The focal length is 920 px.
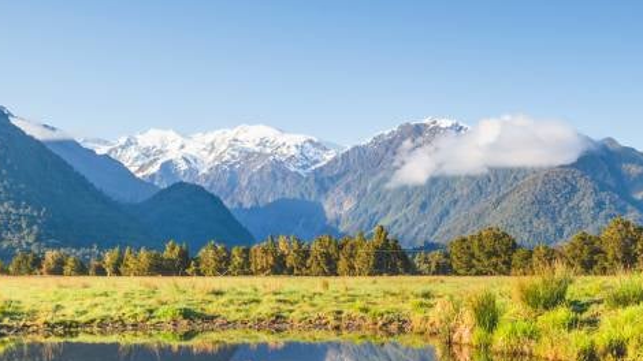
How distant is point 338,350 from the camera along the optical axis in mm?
31454

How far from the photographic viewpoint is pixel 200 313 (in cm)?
4197

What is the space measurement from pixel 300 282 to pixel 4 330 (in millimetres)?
20779

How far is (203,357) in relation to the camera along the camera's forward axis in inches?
1156

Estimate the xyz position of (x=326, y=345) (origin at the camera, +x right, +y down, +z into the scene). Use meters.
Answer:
(0.18, 6.01, 33.19)

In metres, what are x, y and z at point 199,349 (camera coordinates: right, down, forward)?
(-4.23, 5.88, 31.79)

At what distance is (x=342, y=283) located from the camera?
53.6m

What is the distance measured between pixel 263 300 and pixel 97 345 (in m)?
13.6

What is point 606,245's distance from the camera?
78.6 m

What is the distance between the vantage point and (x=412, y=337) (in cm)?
3573

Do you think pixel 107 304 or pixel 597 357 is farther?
pixel 107 304

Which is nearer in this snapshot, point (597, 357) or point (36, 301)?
point (597, 357)

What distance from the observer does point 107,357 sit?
28949 mm

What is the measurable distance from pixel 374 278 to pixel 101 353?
31653mm

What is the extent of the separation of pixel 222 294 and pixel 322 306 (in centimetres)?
677

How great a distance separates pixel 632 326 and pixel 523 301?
556 cm

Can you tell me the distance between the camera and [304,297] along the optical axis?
151 ft

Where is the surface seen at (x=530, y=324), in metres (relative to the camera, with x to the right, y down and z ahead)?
(6.51, 4.51, 28.26)

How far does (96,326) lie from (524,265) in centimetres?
4224

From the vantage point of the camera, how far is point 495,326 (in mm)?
30686
